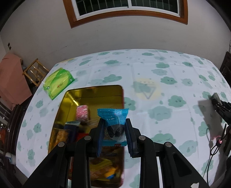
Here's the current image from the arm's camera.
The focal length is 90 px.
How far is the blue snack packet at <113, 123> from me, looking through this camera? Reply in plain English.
Roughly 10.7 cm.
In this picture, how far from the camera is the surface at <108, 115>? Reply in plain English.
Somewhere near 11.2 cm.
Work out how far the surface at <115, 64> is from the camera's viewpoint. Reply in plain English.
Roughly 37.7 cm.
